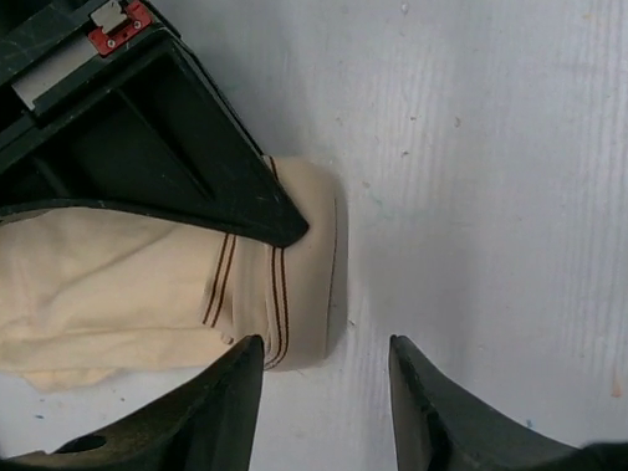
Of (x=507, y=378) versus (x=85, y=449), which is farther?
(x=507, y=378)

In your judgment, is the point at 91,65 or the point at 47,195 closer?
the point at 91,65

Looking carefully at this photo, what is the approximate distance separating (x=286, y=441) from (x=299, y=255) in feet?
0.316

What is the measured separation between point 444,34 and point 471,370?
0.135 metres

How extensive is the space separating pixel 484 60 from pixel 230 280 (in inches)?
5.28

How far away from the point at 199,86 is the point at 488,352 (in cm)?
14.7

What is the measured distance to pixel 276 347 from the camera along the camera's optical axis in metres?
0.199

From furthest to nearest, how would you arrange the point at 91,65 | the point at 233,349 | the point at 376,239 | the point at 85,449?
1. the point at 376,239
2. the point at 91,65
3. the point at 233,349
4. the point at 85,449

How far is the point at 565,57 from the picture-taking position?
0.565 feet

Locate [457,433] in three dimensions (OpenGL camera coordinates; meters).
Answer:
(0.023, -0.031, -0.073)

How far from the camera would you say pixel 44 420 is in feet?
0.935

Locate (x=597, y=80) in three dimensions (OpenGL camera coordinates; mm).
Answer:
(102, 56, -169)

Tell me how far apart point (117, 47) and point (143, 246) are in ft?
0.328

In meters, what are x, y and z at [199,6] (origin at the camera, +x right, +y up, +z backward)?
(-0.051, 0.102, -0.227)

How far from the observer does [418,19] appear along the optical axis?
191 millimetres

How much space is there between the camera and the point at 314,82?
209 millimetres

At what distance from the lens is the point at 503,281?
7.30 inches

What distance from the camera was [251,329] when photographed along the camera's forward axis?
200mm

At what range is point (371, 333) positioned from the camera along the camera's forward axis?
207mm

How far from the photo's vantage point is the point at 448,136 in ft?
0.622

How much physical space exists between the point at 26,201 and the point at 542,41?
193 millimetres

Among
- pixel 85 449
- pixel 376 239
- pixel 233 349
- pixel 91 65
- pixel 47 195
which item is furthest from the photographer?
pixel 376 239

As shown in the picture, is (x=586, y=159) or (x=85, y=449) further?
(x=586, y=159)
